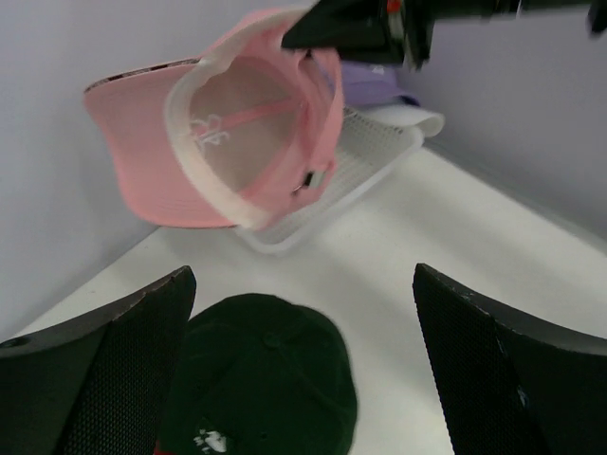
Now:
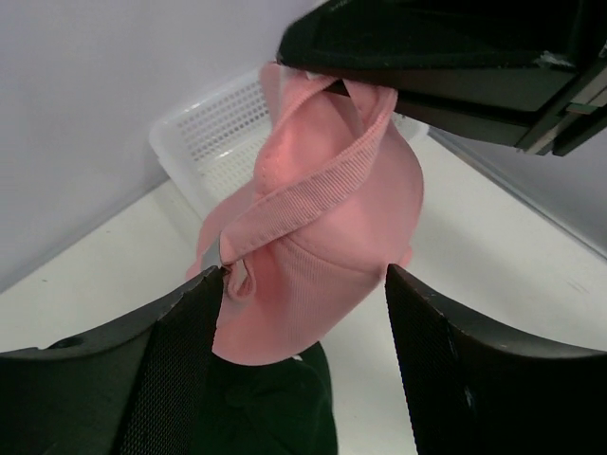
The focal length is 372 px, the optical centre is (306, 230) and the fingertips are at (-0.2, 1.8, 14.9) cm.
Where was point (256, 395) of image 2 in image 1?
[287, 342]
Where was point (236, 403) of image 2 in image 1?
[272, 344]
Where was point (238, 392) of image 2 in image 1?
[272, 338]
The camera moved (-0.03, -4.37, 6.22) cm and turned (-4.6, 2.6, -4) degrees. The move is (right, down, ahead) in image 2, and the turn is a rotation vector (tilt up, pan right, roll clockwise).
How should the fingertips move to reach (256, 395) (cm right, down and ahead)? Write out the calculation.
Same point in image 1: (287, 342)
Lens distortion: small
With the camera's turn undone = (287, 342) rotated by (4.6, -2.6, 4) degrees = (264, 308)
Parallax in y = 308 - 395 = -87 px
Pixels from centre = 308 - 230 = 78 px
Depth = (focal length * move down - pixels from centre * move ahead) / parallax = (372 * (-4.37) - 78 * 6.22) / (-87) = (-1625.64 - 485.16) / (-87) = -2110.8 / (-87) = 24.3 cm
Right of the camera = (x - centre x) * depth / focal length = (256 - 306) * 24.3 / 372 = -3.3 cm
Down from the camera = (y - centre y) * depth / focal length = (395 - 230) * 24.3 / 372 = 10.8 cm
Offset = (right, down, depth) - fingertips = (-3.3, 10.8, 24.3) - (-0.2, 1.8, 14.9) = (-3.1, 9.0, 9.4) cm
Between the fingers? no
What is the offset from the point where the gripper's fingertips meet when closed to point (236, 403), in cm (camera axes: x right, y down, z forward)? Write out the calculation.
Same point in image 1: (272, 344)
Lens distortion: small
With the camera's turn undone = (272, 344) rotated by (4.6, -2.6, 4) degrees = (249, 309)
Parallax in y = 309 - 403 = -94 px
Pixels from centre = 309 - 230 = 79 px
Depth = (focal length * move down - pixels from centre * move ahead) / parallax = (372 * (-4.37) - 79 * 6.22) / (-94) = (-1625.64 - 491.38) / (-94) = -2117.02 / (-94) = 22.5 cm
Right of the camera = (x - centre x) * depth / focal length = (236 - 306) * 22.5 / 372 = -4.2 cm
Down from the camera = (y - centre y) * depth / focal length = (403 - 230) * 22.5 / 372 = 10.5 cm
Offset = (right, down, depth) - fingertips = (-4.2, 10.5, 22.5) - (-0.2, 1.8, 14.9) = (-4.0, 8.7, 7.6) cm
Between the fingers? no
